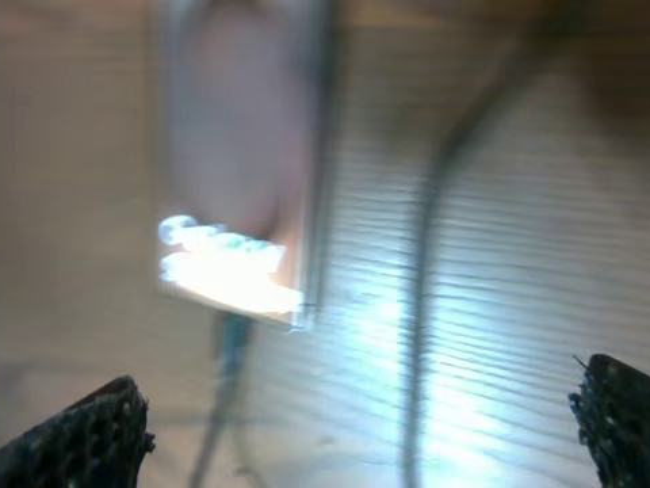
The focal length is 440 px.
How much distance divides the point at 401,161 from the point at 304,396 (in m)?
0.120

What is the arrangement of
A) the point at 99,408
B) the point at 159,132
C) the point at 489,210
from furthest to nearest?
the point at 159,132 → the point at 489,210 → the point at 99,408

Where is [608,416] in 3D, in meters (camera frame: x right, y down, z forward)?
(0.056, 0.034, 0.082)

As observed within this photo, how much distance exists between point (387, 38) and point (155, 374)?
0.207 metres

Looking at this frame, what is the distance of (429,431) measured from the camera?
190mm

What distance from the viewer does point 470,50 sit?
0.473 ft

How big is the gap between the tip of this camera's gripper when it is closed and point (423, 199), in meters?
0.092

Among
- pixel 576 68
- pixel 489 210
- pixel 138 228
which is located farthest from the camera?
pixel 138 228

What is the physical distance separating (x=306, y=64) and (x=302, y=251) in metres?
0.075

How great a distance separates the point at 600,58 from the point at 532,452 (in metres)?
0.149

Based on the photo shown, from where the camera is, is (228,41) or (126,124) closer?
(228,41)

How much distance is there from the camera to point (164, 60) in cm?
19.0

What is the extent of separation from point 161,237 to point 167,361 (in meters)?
0.070

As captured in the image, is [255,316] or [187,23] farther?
[255,316]

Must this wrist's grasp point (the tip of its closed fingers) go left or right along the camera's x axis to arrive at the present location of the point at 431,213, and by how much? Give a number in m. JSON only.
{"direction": "right", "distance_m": 0.035}

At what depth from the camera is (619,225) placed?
141mm

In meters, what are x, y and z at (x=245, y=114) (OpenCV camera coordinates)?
(-0.032, -0.053, 0.182)

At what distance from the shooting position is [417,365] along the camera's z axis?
18.4 centimetres

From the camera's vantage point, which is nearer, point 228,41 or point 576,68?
point 576,68

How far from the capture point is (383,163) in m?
0.166

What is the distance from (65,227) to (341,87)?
17.1 cm

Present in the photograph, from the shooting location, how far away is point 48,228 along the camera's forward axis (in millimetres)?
247

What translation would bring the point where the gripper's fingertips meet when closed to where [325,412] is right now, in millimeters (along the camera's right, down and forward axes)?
(-5, 46, 114)

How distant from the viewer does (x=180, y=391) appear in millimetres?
242

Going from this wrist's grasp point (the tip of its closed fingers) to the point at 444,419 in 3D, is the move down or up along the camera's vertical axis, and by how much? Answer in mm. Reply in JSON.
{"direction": "down", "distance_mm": 41}

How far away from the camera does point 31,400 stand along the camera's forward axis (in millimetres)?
299

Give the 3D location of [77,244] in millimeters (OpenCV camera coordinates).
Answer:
(-132, 0, 241)
